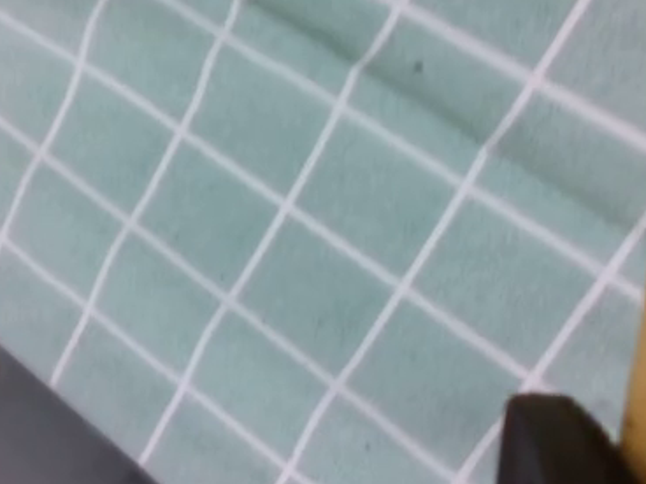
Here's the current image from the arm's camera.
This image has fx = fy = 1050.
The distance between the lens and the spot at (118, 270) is 0.377 m.
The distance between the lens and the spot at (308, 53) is 0.336 m.
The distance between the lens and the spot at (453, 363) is 0.332 m.
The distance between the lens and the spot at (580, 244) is 0.313 m.
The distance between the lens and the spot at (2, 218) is 0.396 m.
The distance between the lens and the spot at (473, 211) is 0.323 m.
